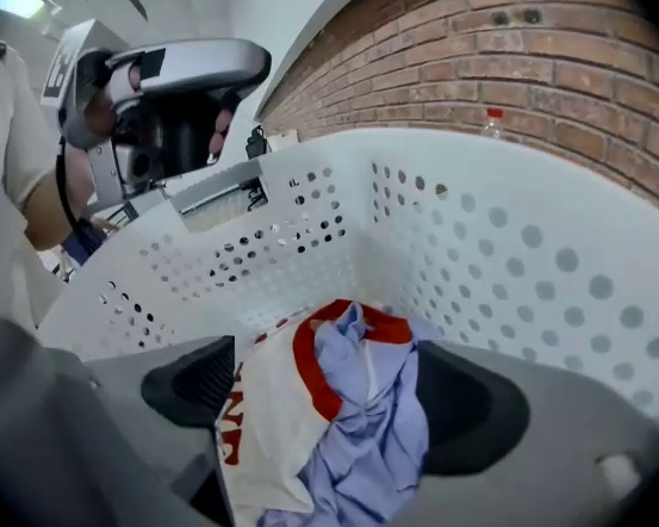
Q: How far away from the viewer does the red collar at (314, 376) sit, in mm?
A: 141 millimetres
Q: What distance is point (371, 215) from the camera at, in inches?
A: 6.4 inches
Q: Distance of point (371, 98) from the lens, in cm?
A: 55.0 centimetres
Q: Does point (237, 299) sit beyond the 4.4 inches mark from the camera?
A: yes
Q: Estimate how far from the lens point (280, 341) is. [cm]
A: 18.4 centimetres
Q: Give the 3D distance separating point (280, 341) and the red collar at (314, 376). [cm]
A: 5.9 centimetres
